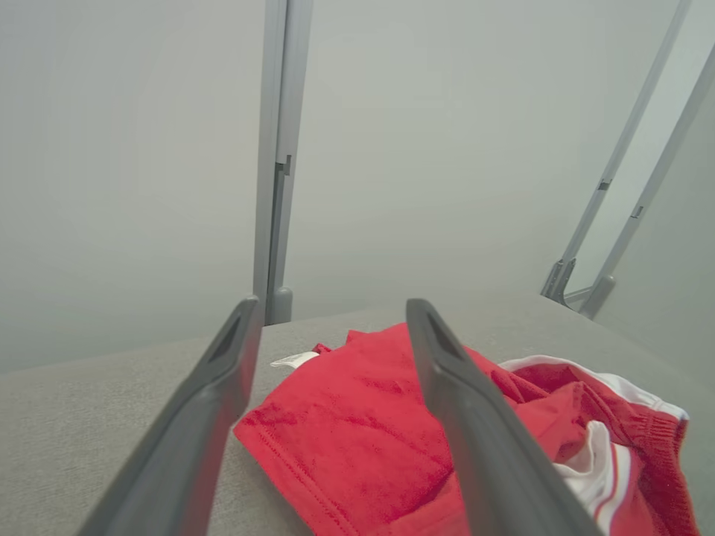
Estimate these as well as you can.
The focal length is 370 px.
Is pixel x=85, y=448 in excess of 50 centimetres from the lens? (Y/N)
Answer: N
Can you see whether pixel x=182, y=281 or pixel x=267, y=60 is farther from the camera?
Answer: Pixel x=182, y=281
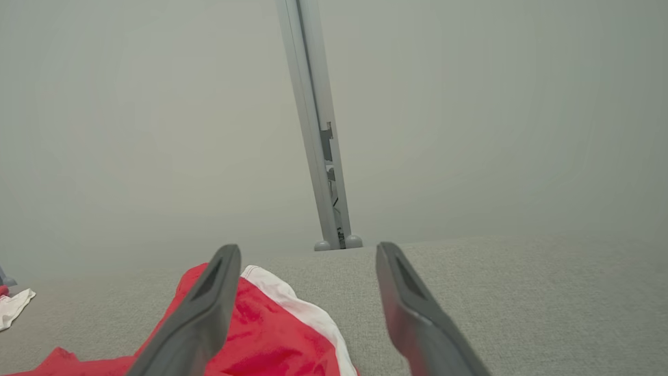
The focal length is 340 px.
Is pixel x=569, y=164 in excess of 100 centimetres from the lens? (Y/N)
Answer: N
Can you see whether pixel x=196, y=9 or pixel x=596, y=322 is farther from the camera?
Answer: Pixel x=196, y=9
